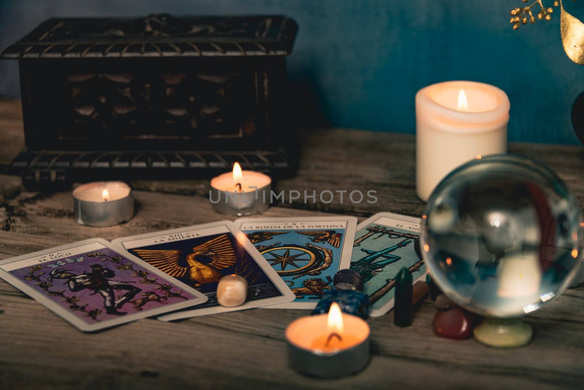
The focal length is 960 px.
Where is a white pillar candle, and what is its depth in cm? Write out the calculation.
Location: (457, 128)
Edge pixels: (416, 189), (493, 86)
Apparent size = sqrt((493 - 416)^2 + (189 - 86)^2) = 129 px
Physical size: about 8.3 cm
Distance from the camera = focal length * physical size / apparent size = 960 * 8.3 / 129 = 61.8 cm
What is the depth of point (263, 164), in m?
0.682
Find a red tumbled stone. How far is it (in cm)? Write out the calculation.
Location: (451, 324)
Edge pixels: (433, 321), (471, 328)
Apparent size = sqrt((471 - 433)^2 + (328 - 321)^2) = 39 px
Physical size: about 2.0 cm
Distance from the camera = focal length * physical size / apparent size = 960 * 2.0 / 39 = 49.2 cm
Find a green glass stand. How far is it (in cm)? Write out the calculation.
Location: (503, 333)
Edge pixels: (473, 331), (533, 333)
Apparent size = sqrt((533 - 473)^2 + (333 - 331)^2) = 60 px
Physical size: about 3.0 cm
Distance from the camera = focal length * physical size / apparent size = 960 * 3.0 / 60 = 48.0 cm
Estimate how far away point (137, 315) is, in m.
0.506
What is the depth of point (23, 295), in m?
0.532
